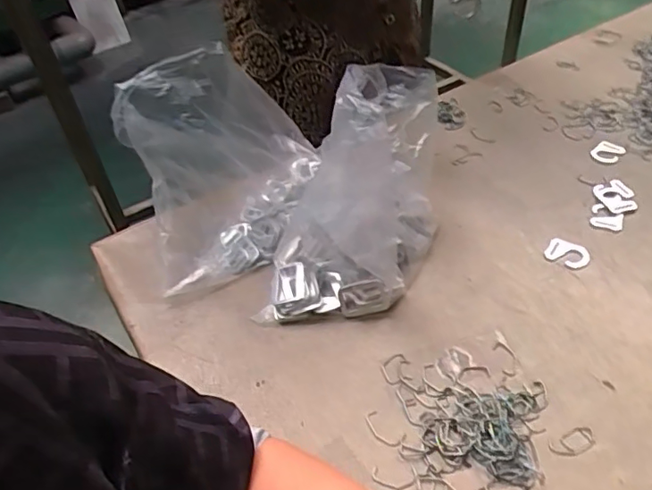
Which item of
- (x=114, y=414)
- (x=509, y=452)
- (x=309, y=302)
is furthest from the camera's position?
(x=309, y=302)

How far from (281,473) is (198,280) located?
324 millimetres

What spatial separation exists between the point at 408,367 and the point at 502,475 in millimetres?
128

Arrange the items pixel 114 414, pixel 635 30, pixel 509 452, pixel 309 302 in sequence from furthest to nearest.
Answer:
1. pixel 635 30
2. pixel 309 302
3. pixel 509 452
4. pixel 114 414

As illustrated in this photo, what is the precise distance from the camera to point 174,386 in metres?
0.34

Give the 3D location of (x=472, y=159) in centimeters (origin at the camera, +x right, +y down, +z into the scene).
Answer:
(20.8, -12.1, 79.1)

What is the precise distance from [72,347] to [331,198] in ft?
1.14

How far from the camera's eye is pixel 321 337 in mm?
579

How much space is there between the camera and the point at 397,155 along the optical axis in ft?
1.94

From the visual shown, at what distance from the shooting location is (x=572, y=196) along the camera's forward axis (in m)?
0.71

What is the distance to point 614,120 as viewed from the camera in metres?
0.83

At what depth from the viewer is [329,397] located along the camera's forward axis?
52.9cm

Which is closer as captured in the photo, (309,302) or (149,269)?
(309,302)

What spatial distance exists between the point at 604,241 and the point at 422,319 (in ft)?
0.83

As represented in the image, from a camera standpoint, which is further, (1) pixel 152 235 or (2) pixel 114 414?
(1) pixel 152 235

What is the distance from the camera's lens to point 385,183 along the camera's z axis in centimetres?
61.0

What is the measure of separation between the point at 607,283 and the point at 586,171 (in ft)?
0.69

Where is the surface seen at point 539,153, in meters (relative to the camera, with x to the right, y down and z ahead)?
(0.303, -0.130, 0.792)

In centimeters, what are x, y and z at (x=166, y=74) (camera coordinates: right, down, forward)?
(-16.7, -17.8, 58.4)

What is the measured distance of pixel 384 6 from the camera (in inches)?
33.28

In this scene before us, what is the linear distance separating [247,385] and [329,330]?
0.330 feet

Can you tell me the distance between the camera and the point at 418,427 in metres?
0.50

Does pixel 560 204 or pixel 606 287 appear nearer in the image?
pixel 606 287
